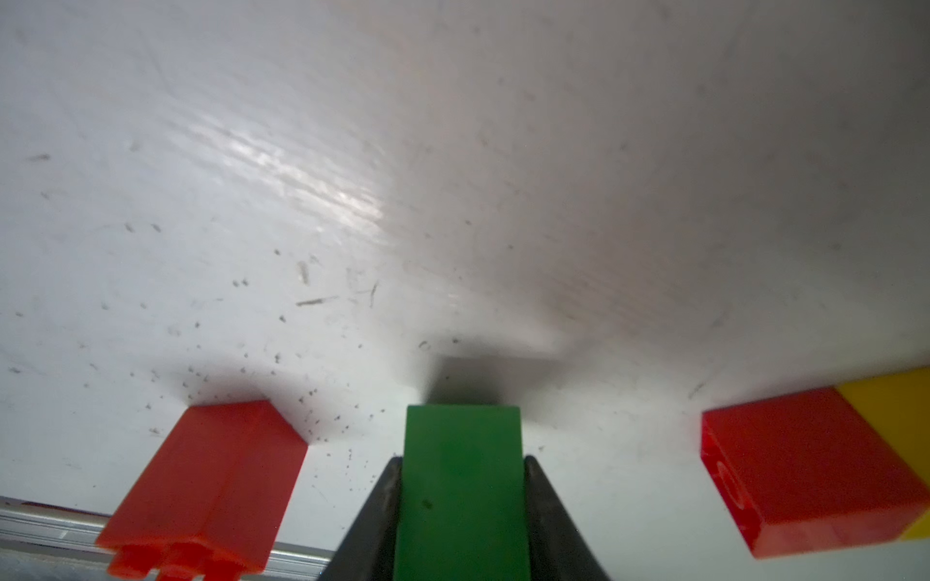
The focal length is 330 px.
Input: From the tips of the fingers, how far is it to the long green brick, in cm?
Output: 1.4
